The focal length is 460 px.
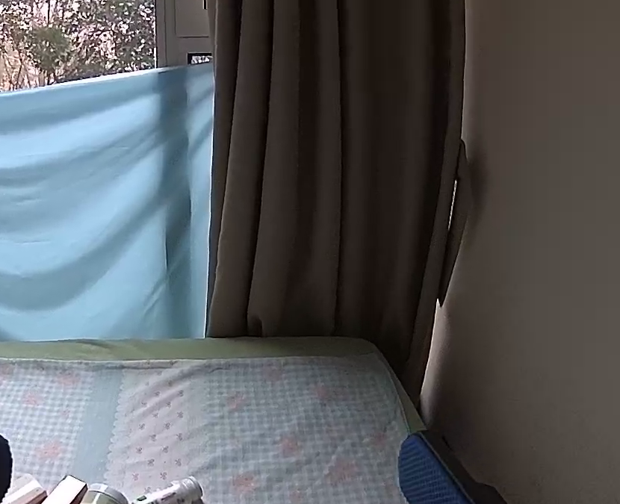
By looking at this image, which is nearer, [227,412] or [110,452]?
[110,452]

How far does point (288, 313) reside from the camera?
1.13 meters

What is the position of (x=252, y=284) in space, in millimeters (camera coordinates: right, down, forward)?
(-136, 77, 1071)

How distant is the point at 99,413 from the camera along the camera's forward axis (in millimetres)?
779

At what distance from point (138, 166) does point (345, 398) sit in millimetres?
749

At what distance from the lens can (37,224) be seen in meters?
1.07

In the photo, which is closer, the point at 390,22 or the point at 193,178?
the point at 390,22

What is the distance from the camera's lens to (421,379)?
3.829ft

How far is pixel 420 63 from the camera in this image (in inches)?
36.32

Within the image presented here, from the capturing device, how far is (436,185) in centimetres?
100.4

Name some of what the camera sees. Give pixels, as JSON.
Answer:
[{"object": "wall", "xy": [613, 243]}]

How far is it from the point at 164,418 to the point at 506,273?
2.395 feet

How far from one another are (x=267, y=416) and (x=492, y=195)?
2.101ft

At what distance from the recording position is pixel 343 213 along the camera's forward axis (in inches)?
41.91

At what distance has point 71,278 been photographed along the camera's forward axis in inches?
45.23

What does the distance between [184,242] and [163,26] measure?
578 millimetres

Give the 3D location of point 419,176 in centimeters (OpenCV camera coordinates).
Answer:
(25.1, -17.1, 101.0)

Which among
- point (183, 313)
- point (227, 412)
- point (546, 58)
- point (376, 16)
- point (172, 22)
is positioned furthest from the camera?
point (183, 313)
